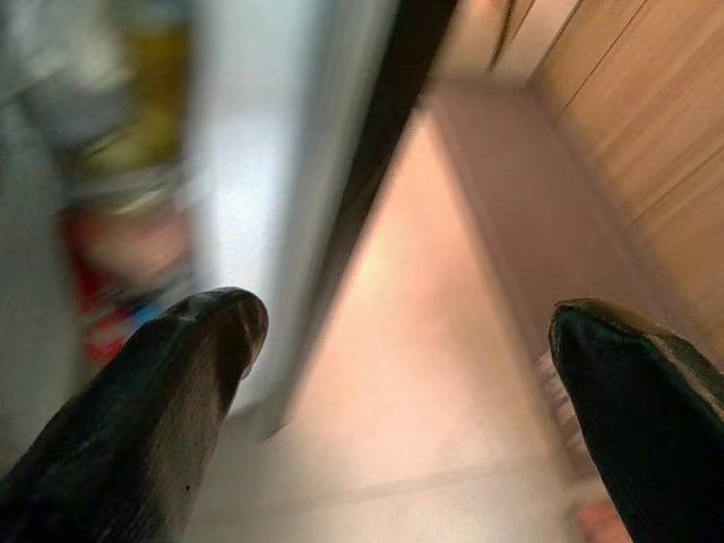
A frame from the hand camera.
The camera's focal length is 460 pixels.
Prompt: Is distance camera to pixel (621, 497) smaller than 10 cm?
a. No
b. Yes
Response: b

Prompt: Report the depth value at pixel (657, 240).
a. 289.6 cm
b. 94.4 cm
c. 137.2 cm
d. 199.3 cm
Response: b

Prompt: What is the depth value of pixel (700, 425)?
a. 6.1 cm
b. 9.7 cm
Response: a

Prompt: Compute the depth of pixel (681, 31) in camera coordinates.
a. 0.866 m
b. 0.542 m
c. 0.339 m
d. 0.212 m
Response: a

